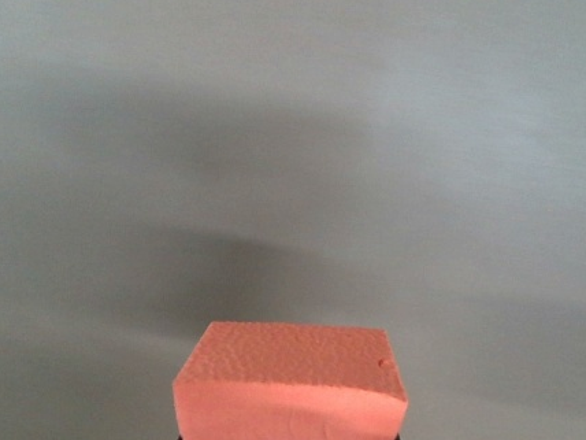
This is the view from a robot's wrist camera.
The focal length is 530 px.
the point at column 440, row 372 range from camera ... 306 millimeters
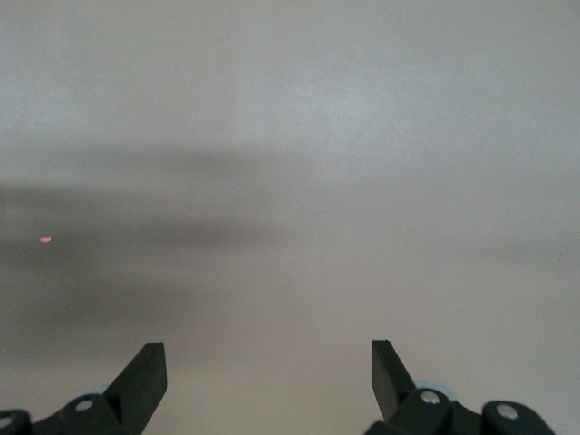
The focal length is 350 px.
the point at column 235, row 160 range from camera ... 452 millimeters
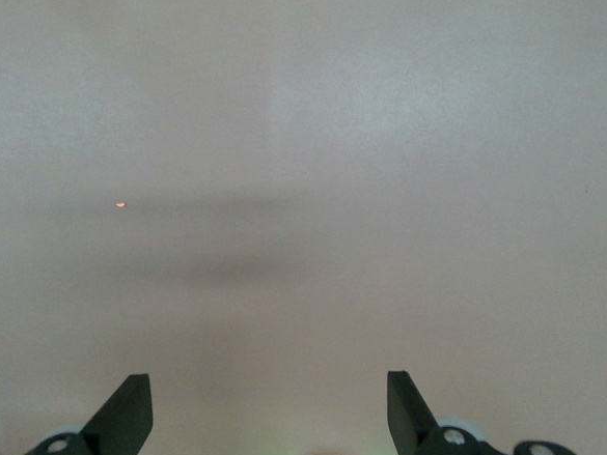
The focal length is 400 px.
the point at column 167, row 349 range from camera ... 689 millimeters
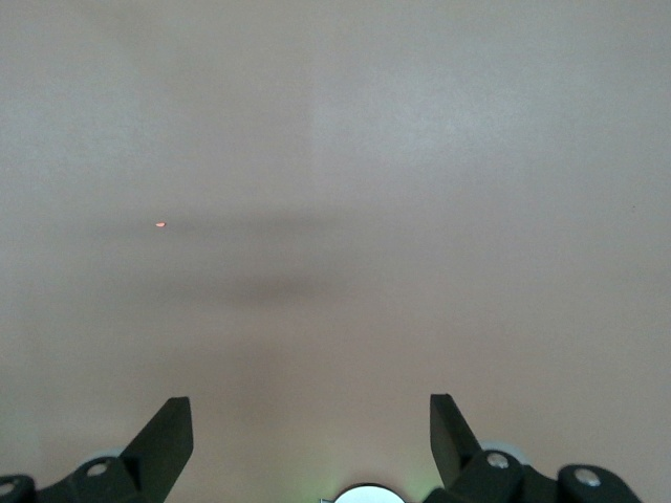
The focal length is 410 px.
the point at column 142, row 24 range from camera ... 577 millimeters
